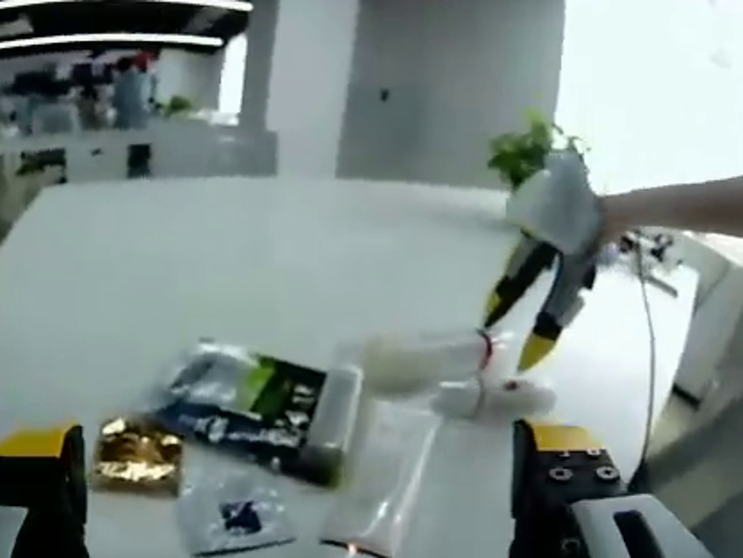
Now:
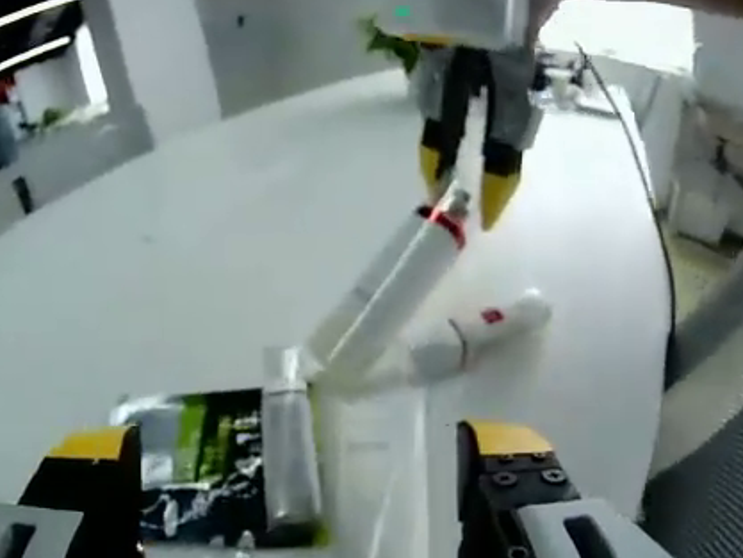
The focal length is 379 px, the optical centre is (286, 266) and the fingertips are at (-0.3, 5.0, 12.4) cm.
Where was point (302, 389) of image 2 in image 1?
[361, 375]
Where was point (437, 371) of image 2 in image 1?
[455, 407]
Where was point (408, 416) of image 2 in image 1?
[426, 427]
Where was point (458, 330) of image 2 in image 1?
[481, 384]
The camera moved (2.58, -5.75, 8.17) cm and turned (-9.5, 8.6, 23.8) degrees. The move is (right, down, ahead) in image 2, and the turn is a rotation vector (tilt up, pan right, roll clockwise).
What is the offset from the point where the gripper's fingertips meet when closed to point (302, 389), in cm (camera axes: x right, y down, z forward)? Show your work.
Match in image 1: (361, 375)
Lens distortion: small
With the camera's turn undone = (361, 375) rotated by (9.5, -8.6, -23.8) degrees = (326, 284)
Shift in y = 284 - 389 = -105 px
Pixels from centre = 284 - 266 = 18 px
Depth = (focal length * move down - pixels from centre * move ahead) / shift = (379 * (-5.75) - 18 * 8.17) / (-105) = (-2179.25 - 147.06) / (-105) = -2326.31 / (-105) = 22.2 cm
Right of the camera ~ 1.0 cm
Down from the camera ~ 7.5 cm
Offset = (right, down, depth) - fingertips = (1.0, 7.5, 22.2) - (-0.3, 5.0, 12.4) = (1.3, 2.5, 9.8) cm
If I closed now, would that point be between the fingertips? no
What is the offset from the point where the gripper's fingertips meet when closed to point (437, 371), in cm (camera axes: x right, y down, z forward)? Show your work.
Match in image 1: (455, 407)
Lens distortion: significant, but it mostly cancels in the depth
With the camera's turn undone = (455, 407) rotated by (9.5, -8.6, -23.8) degrees = (414, 274)
Shift in y = 274 - 371 = -97 px
Pixels from centre = 274 - 266 = 8 px
Depth = (focal length * move down - pixels from centre * move ahead) / shift = (379 * (-5.75) - 8 * 8.17) / (-97) = (-2179.25 - 65.36) / (-97) = -2244.61 / (-97) = 23.1 cm
Right of the camera ~ 10.1 cm
Down from the camera ~ 7.1 cm
Offset = (right, down, depth) - fingertips = (10.1, 7.1, 23.1) - (-0.3, 5.0, 12.4) = (10.4, 2.1, 10.7) cm
If I closed now, would that point be between the fingertips? no
